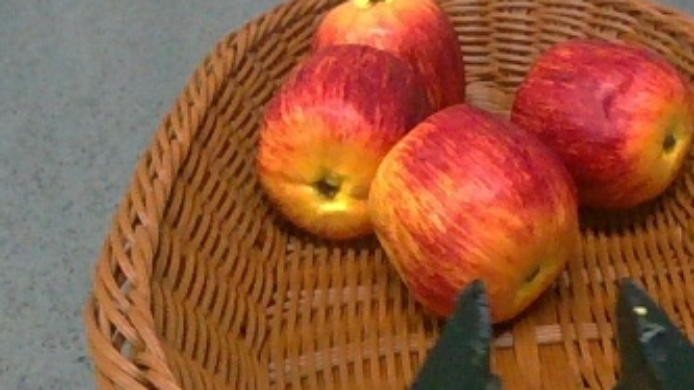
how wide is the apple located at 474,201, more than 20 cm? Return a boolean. false
